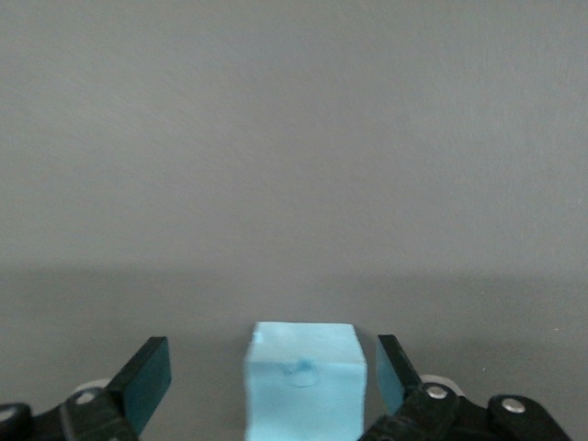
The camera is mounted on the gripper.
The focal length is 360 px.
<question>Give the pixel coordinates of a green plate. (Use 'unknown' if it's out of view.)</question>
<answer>unknown</answer>
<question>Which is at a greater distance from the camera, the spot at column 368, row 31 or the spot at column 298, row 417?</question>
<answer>spot at column 368, row 31</answer>
